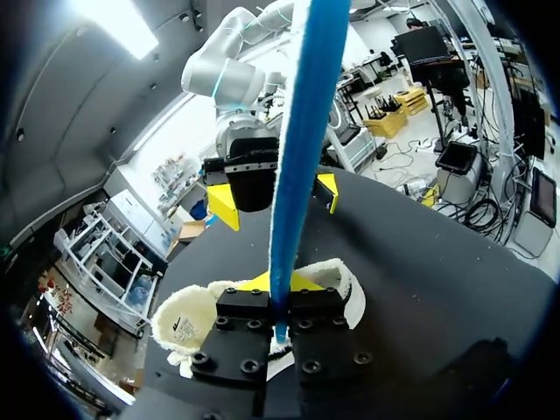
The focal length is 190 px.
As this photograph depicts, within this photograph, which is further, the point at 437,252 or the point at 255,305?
the point at 437,252

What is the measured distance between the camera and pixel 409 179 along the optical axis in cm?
117.2

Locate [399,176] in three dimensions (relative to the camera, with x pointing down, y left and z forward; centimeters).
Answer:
(-23.7, -95.6, 127.6)

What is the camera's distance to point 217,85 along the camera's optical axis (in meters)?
0.263

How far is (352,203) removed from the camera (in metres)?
0.280

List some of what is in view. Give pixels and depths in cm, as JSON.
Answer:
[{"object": "insole", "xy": [302, 131], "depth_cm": 3.8}, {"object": "shoe", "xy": [188, 319], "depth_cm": 13.1}]

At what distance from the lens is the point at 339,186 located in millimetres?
334

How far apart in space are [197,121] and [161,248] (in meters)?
3.162

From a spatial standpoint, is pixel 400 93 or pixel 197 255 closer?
pixel 197 255

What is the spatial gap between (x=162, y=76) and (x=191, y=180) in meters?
2.751

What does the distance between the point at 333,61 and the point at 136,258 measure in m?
3.816

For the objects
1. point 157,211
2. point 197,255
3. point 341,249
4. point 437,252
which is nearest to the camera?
point 437,252

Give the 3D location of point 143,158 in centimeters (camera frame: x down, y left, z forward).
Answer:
(-123.0, 365.9, 376.3)

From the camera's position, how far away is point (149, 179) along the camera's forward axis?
3.979 m

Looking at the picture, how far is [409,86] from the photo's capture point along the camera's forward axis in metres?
2.492

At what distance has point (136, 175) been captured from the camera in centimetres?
375.4

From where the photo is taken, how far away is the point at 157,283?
2701 mm

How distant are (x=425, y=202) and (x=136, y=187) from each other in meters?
5.257
